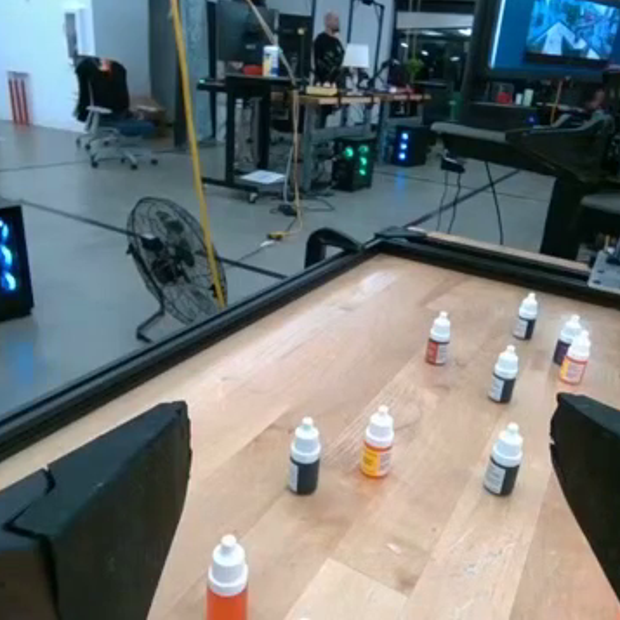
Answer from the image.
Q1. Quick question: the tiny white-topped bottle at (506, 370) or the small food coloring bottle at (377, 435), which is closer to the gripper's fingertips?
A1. The small food coloring bottle

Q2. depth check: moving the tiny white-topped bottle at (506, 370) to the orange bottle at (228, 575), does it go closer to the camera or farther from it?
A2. Closer

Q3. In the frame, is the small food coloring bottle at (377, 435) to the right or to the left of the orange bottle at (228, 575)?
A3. Right

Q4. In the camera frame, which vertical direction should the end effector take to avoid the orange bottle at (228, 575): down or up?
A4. Up

